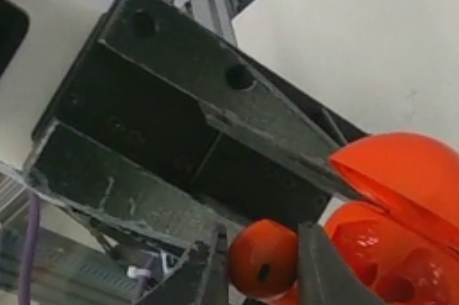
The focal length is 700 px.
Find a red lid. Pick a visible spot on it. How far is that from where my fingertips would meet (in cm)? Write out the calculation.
Where the fingertips would meet: pixel (265, 237), depth ≈ 14.9 cm
Red lid: pixel (409, 175), depth ≈ 15.0 cm
Forward = object depth − fingertip depth = 15.0 − 14.9 = 0.1 cm
Right of the fingertips ≈ 3.1 cm
Down from the fingertips ≈ -1.3 cm
Total distance = √(forward² + right² + down²) = √(0.1² + 3.1² + (-1.3)²) = 3.4 cm
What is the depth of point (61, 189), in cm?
20.3
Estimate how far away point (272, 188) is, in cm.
23.9
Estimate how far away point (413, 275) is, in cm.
15.6
